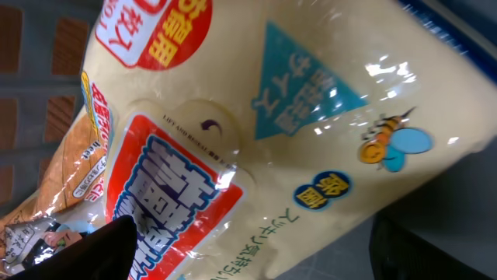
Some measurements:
Relative to the gripper's fingertips, the more distant of the teal triangle seen at (302, 85) and the blue badge seen at (322, 190) is the teal triangle.
In this photo, the way the drawn bee seen at (392, 144) must go, left or right, to reach the cream pouch seen at (311, 155) is left.
The vertical direction in the picture that takes the blue badge seen at (322, 190) to the cream packet seen at (311, 140) is up.
To avoid the cream packet seen at (311, 140), the gripper should sidestep left.
The way the teal triangle seen at (302, 85) must go, vertically in the frame, to land at the drawn bee seen at (392, 144) is down.
Along the image's vertical axis, the teal triangle seen at (302, 85) is displaced from the cream pouch seen at (311, 155) in this direction: up.
